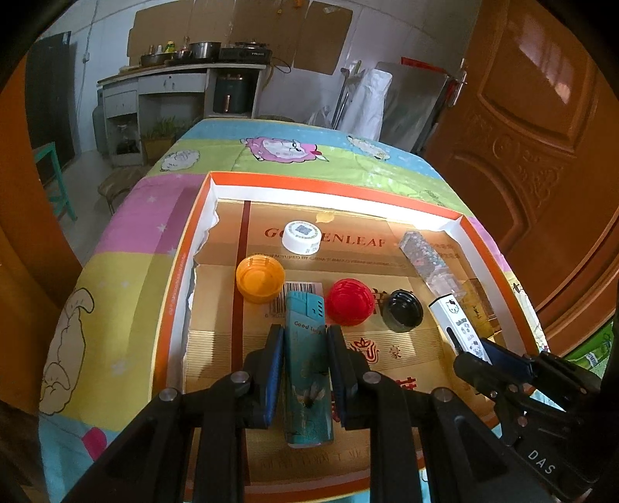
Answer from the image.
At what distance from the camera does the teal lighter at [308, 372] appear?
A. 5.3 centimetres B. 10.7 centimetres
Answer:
B.
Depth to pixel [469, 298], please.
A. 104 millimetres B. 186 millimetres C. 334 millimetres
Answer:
B.
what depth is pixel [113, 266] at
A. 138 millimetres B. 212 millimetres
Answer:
A.
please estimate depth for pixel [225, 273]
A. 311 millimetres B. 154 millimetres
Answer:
B.
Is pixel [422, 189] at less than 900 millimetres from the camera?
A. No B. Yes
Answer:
B.
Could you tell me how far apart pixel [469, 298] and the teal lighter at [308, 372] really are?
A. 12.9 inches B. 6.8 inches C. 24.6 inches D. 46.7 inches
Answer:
B.
